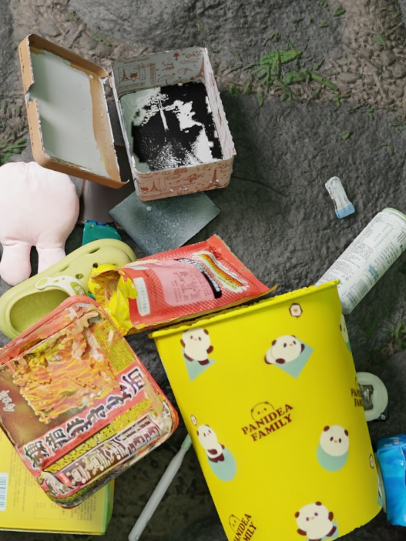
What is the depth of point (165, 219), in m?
0.92
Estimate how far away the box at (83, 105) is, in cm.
88.2
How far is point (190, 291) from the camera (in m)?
0.81
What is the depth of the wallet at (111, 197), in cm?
93.9
